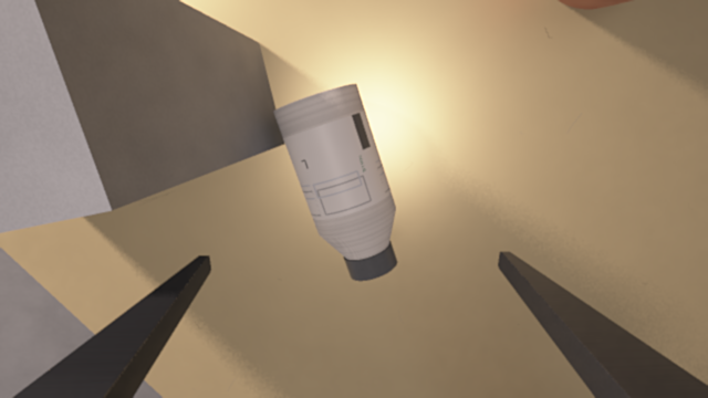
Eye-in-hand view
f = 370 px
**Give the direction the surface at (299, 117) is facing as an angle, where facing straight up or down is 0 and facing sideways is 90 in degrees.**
18 degrees

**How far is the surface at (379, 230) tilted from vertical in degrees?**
45 degrees

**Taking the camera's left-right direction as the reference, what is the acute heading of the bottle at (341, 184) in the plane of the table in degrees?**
72 degrees

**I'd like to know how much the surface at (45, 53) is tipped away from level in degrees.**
0 degrees

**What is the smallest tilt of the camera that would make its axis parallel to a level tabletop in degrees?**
76 degrees

